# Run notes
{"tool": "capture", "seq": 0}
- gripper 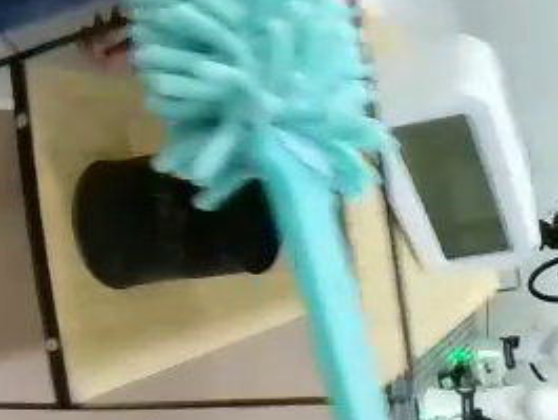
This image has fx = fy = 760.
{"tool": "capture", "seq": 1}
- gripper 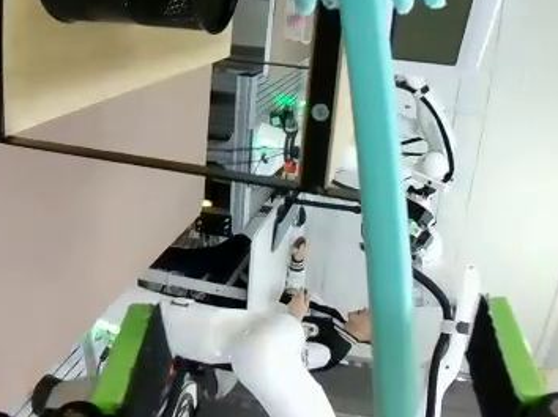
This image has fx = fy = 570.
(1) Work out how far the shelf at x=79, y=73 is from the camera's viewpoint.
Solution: About 35.2 cm from the camera.
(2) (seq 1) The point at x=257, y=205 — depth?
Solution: Close to 232.0 cm.
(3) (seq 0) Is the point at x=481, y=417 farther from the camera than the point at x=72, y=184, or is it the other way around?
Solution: The point at x=481, y=417 is farther.
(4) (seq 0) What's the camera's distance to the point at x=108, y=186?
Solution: The depth is 44.7 cm.
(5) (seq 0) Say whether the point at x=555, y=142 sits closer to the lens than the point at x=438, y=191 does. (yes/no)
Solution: No
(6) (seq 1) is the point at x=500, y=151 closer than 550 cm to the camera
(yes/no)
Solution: Yes
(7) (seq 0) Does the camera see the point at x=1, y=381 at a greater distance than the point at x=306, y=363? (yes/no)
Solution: No
